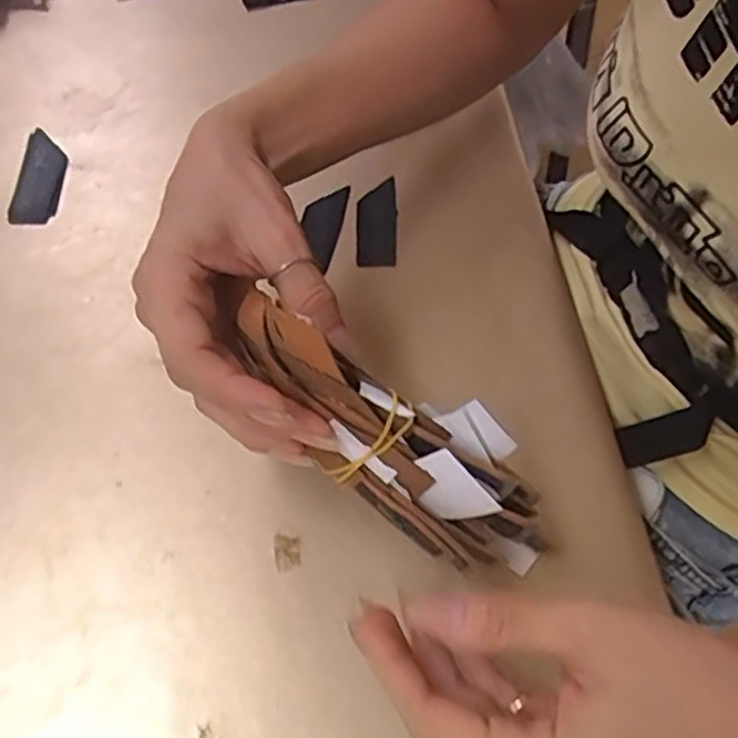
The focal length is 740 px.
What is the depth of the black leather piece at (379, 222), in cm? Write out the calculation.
Edge pixels: (387, 178), (387, 267)
Physical size ≈ 5.3 cm
Size in pixels = 267 − 178 = 89 px
Distance = focal length × physical size ÷ size in pixels = 740 × 5.3 ÷ 89 = 44.1 cm
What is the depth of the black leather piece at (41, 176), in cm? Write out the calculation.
Edge pixels: (42, 129), (14, 225)
Physical size ≈ 6.0 cm
Size in pixels = √((42 − 14)² + (225 − 129)²) = 100 px
Distance = focal length × physical size ÷ size in pixels = 740 × 6.0 ÷ 100 = 44.4 cm
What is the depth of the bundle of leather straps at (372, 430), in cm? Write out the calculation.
Edge pixels: (237, 311), (540, 547)
Physical size ≈ 14.7 cm
Size in pixels = √((540 − 237)² + (547 − 311)²) = 384 px
Distance = focal length × physical size ÷ size in pixels = 740 × 14.7 ÷ 384 = 28.3 cm
